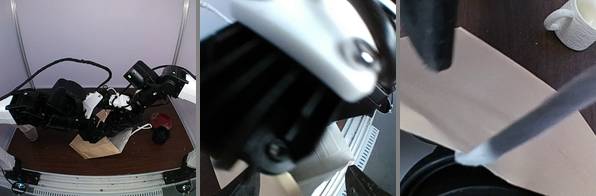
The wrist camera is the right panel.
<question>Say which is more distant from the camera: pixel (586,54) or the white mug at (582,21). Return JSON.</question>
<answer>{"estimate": "pixel (586,54)"}</answer>
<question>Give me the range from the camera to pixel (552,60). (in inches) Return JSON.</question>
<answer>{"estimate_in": 16.7}</answer>
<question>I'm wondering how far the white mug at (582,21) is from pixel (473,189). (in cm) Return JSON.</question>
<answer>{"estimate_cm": 37.8}</answer>
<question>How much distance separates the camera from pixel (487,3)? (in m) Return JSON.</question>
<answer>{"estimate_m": 0.412}</answer>
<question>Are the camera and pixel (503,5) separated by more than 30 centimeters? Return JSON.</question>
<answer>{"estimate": true}</answer>
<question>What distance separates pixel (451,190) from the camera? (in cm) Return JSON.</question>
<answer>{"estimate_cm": 7.2}</answer>
